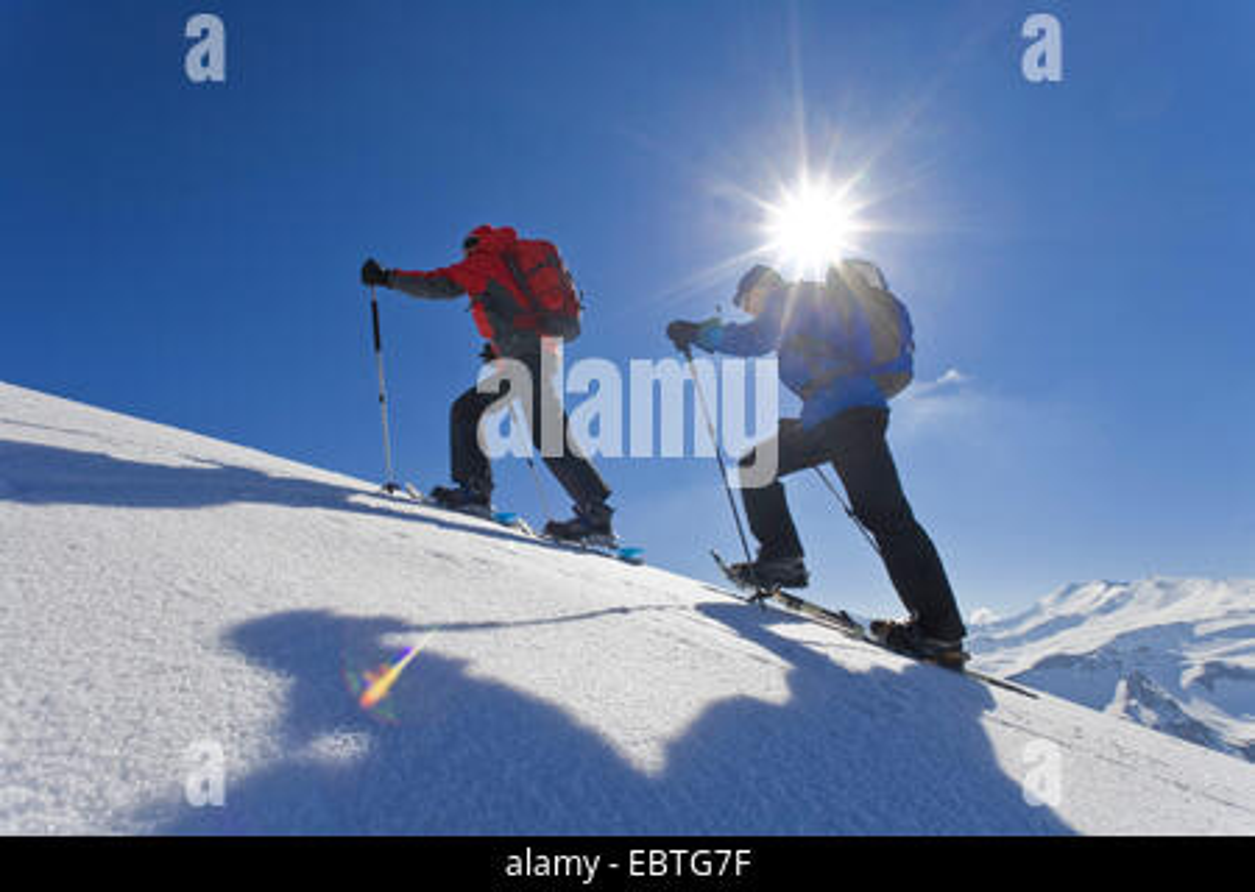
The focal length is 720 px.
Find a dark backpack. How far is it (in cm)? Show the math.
Pixel: (874, 324)
Endpoints: (846, 260), (904, 388)
Span in pixels = √((904 - 846)² + (388 - 260)²) = 141 px
Actual span ≈ 49.5 cm
Distance from the camera = focal length · actual span / span in pixels = 720 · 49.5 / 141 = 252.8 cm
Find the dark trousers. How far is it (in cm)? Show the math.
Pixel: (868, 505)
Endpoints: (782, 422), (963, 634)
Span in pixels = √((963 - 782)² + (634 - 422)²) = 279 px
Actual span ≈ 93.4 cm
Distance from the camera = focal length · actual span / span in pixels = 720 · 93.4 / 279 = 241.0 cm
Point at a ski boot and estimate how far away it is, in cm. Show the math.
Pixel: (918, 642)
Endpoints: (871, 625), (969, 659)
Span in pixels = √((969 - 871)² + (659 - 625)²) = 104 px
Actual span ≈ 34.0 cm
Distance from the camera = focal length · actual span / span in pixels = 720 · 34.0 / 104 = 235.4 cm
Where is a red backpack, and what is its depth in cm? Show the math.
Pixel: (545, 288)
Endpoints: (522, 241), (567, 338)
Span in pixels = √((567 - 522)² + (338 - 241)²) = 107 px
Actual span ≈ 53.8 cm
Distance from the camera = focal length · actual span / span in pixels = 720 · 53.8 / 107 = 362.0 cm
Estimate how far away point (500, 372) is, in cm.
368.0
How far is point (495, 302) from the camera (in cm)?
359.6
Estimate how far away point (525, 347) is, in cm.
356.7
